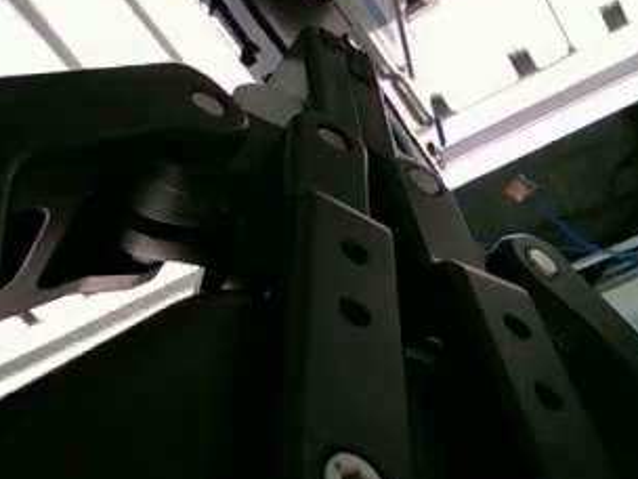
Work out how far the surface at (393, 320) is from the surface at (24, 7). [meters] Format: JSON
Answer:
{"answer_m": 0.286}
Could you figure out which of the surface at (326, 375) and the surface at (64, 110) is farther away? Format: JSON
Answer:
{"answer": "surface at (64, 110)"}
How far from the camera would you say the surface at (187, 219) is, in meters? Format: JSON
Answer:
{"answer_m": 0.111}
Which is closer: the surface at (393, 320), the surface at (257, 167)? Format: JSON
Answer:
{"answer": "surface at (393, 320)"}
